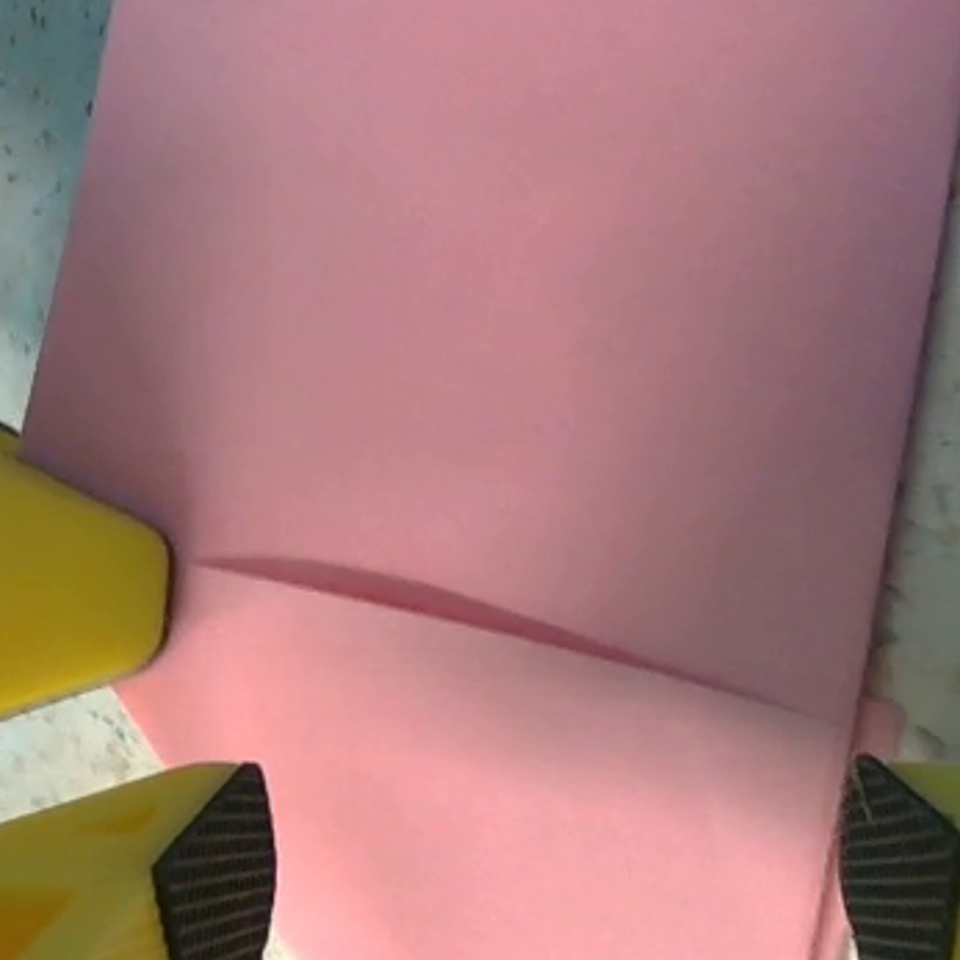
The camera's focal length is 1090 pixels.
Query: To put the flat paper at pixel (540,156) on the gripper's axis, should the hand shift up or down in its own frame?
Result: You'd move up.
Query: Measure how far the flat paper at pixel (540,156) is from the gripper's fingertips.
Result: That's about 6.8 cm.
